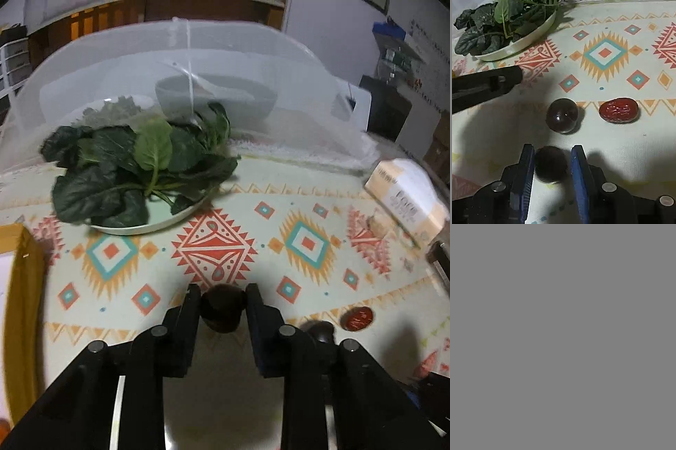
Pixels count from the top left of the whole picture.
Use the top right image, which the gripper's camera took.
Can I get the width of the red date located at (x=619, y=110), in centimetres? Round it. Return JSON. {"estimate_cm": 2}
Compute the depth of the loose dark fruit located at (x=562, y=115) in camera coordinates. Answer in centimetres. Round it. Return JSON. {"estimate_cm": 15}
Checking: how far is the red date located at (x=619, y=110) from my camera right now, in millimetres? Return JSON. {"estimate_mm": 140}
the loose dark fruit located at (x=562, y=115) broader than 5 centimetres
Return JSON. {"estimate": false}
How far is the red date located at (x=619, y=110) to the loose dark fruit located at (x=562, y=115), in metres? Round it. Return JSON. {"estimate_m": 0.04}
